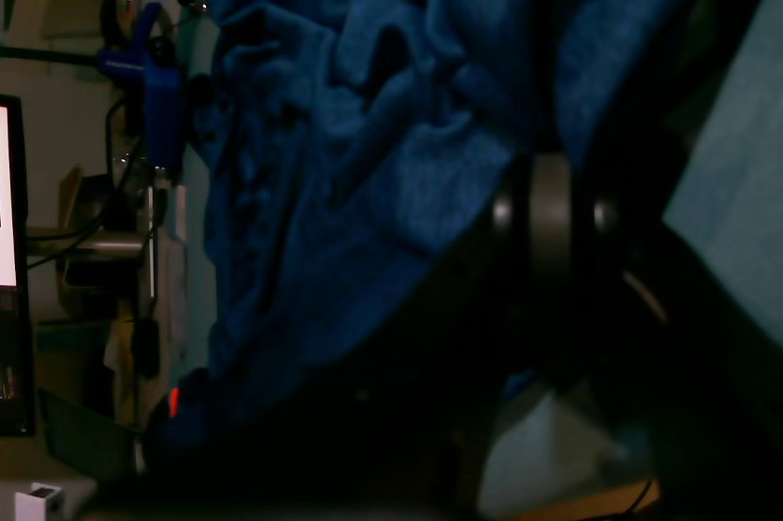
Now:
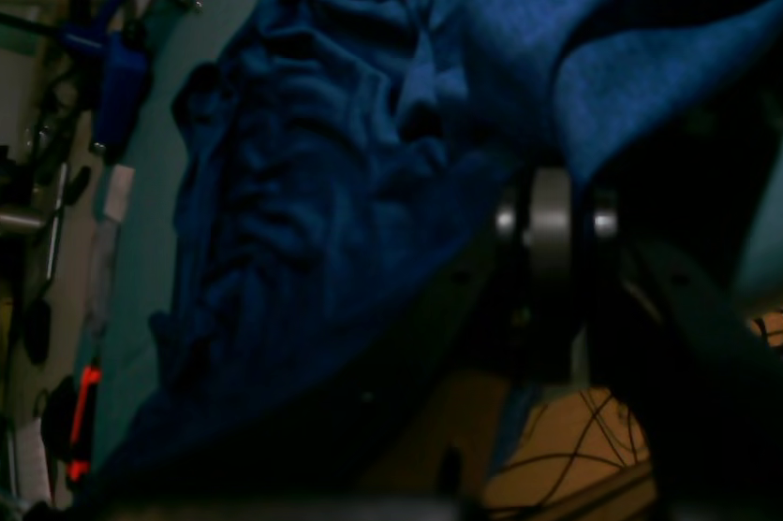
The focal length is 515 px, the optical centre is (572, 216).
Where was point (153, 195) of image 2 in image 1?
[201, 212]
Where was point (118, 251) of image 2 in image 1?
[185, 271]
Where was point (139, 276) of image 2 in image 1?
[200, 296]
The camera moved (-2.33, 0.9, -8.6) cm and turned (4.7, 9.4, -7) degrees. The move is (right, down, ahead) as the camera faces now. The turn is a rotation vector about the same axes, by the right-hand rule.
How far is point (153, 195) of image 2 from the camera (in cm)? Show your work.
Same point in image 1: (201, 212)
Lens distortion: small
With the camera's turn undone = (201, 212) rotated by (-4.7, -9.4, 7) degrees = (56, 199)
Parallax in x = 56 − 153 = -97 px
Pixels from centre = 56 − 572 = -516 px
Depth = (focal length × move right − pixels from centre × move ahead) ÷ parallax = (515 × (-2.33) − (-516) × (-8.6)) ÷ (-97) = (-1199.95 − 4437.6) ÷ (-97) = -5637.55 ÷ (-97) = 58.1 cm
